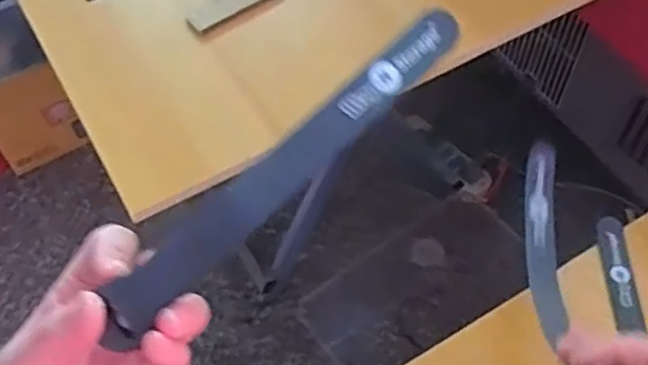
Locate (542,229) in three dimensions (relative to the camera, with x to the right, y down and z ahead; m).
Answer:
(0.144, 0.031, 0.445)

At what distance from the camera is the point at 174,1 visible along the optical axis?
24.74 inches

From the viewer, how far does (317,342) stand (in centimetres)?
100.5

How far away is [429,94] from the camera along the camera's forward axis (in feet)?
4.569

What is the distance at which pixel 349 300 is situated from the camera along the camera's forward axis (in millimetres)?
1035

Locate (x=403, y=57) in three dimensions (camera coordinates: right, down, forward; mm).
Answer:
(35, -56, 299)

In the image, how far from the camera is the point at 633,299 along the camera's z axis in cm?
46.8

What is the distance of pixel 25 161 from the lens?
117.6cm

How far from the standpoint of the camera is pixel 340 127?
11.47 inches

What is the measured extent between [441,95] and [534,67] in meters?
0.293

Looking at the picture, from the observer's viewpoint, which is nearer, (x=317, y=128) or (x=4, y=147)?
(x=317, y=128)

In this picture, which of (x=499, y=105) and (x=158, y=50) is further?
(x=499, y=105)

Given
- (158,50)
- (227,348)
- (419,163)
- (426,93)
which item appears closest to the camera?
(158,50)

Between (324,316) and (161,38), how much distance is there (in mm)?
543

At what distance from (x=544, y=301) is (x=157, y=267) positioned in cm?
23.5

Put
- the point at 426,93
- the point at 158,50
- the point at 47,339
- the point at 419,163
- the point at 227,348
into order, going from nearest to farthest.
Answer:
1. the point at 47,339
2. the point at 158,50
3. the point at 227,348
4. the point at 419,163
5. the point at 426,93

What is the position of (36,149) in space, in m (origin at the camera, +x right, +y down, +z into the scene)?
(-0.492, -0.056, 1.164)

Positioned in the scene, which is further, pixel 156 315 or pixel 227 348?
pixel 227 348

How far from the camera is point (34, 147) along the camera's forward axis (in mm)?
1159

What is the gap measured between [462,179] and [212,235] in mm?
910

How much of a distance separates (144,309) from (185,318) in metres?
0.017

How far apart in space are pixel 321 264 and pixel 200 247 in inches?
30.69

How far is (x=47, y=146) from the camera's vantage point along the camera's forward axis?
1.168 meters
